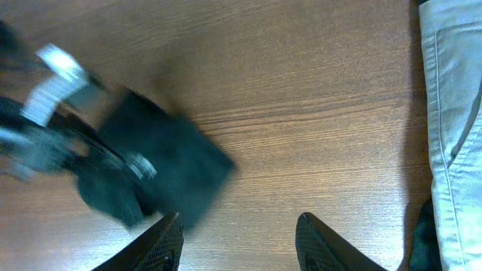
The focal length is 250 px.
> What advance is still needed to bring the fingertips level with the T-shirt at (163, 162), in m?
0.241 m
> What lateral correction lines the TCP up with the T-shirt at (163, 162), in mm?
115 mm left
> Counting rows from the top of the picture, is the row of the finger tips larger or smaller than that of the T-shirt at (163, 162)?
larger
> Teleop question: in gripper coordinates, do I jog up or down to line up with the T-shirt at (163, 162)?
down
